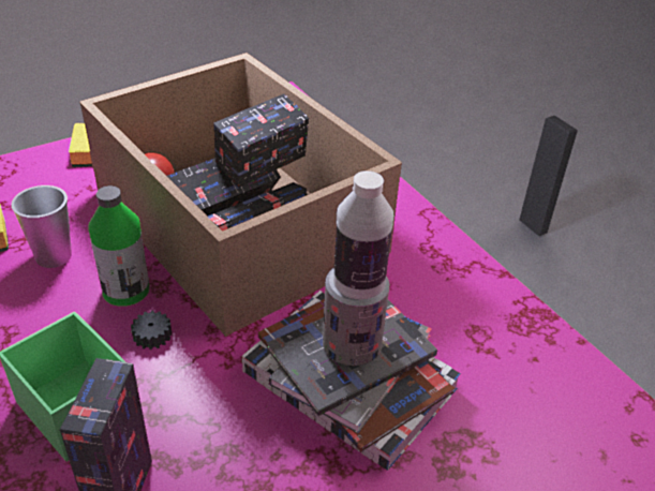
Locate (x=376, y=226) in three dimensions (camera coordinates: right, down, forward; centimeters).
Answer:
(5.1, -2.0, 78.3)

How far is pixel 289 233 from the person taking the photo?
3.267 ft

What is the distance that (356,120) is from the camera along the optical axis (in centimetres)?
278.8

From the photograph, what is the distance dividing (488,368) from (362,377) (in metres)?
0.201

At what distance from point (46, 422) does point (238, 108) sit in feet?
2.208

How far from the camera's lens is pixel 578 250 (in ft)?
7.451

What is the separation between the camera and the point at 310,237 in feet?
3.372

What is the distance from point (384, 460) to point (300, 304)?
285 millimetres

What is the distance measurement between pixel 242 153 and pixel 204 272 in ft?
0.662

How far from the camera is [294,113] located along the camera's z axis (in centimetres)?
115.0

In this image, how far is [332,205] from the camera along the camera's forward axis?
1020mm

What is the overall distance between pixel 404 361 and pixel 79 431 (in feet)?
1.290

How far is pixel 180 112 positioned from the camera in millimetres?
1264

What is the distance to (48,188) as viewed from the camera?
1.099 meters

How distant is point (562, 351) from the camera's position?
40.68 inches

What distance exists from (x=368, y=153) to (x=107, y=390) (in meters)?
0.530

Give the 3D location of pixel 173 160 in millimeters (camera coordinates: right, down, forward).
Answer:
(-267, -147, 1310)

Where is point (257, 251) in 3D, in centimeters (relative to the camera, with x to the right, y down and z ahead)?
(-9.0, 0.8, 97.6)
